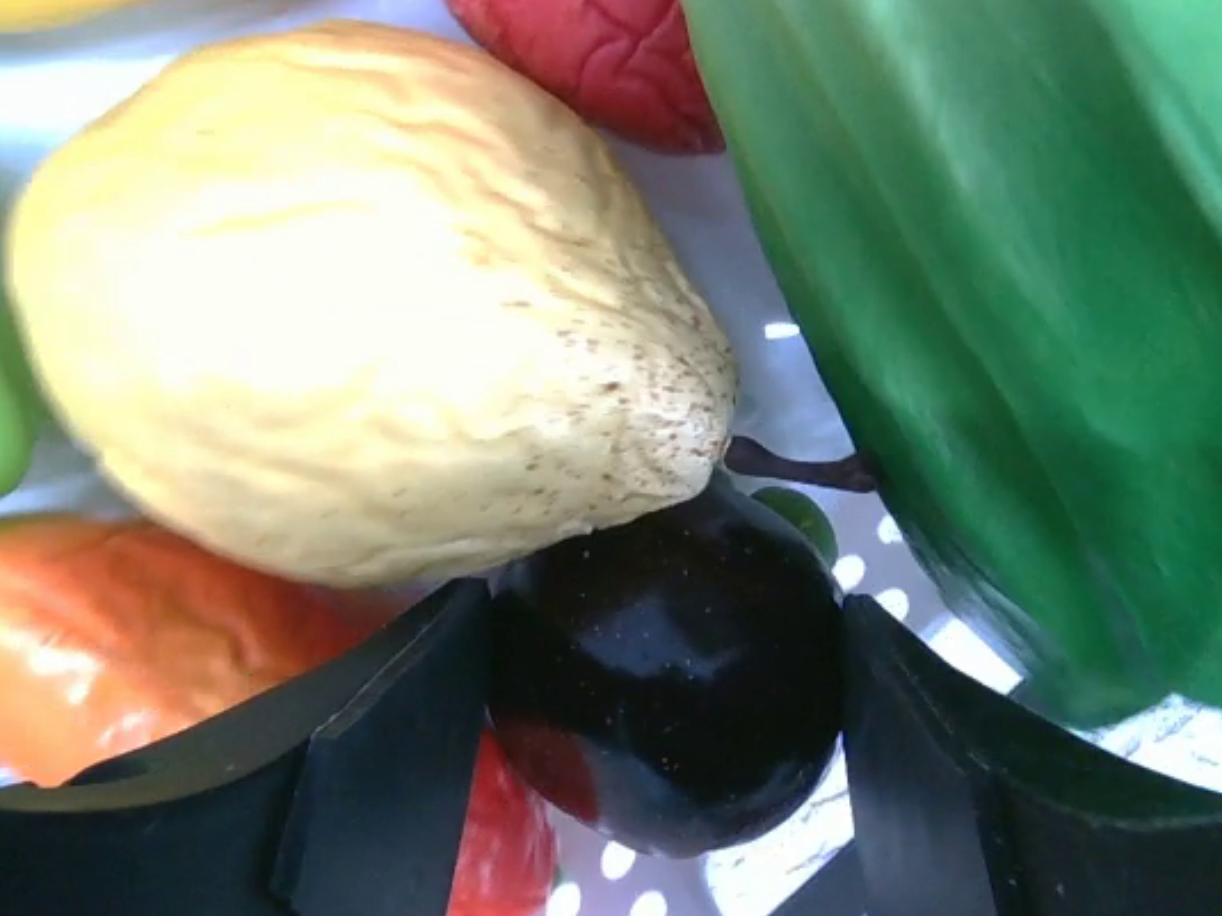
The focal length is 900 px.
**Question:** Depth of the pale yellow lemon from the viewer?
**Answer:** ~8.8 cm.

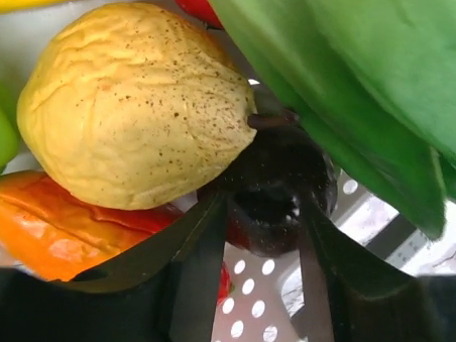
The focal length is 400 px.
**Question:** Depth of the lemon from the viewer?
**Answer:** ~11.1 cm.

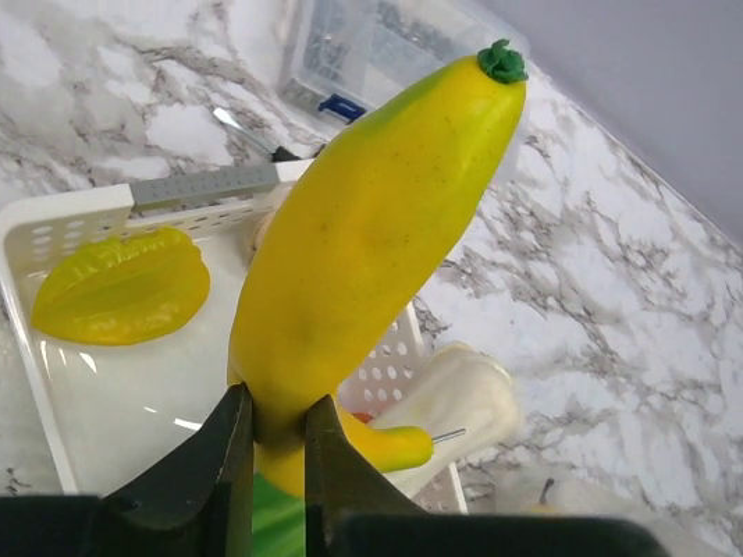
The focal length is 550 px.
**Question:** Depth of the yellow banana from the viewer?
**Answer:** ~10.1 cm.

